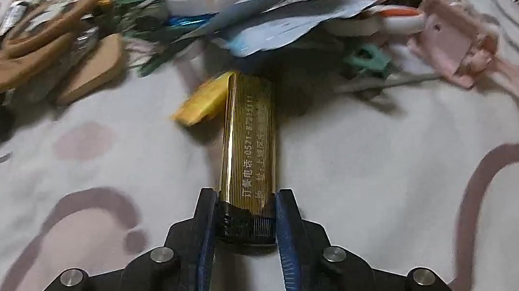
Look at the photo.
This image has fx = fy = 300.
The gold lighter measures 2.4 cm across.
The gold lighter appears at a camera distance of 12.3 cm.
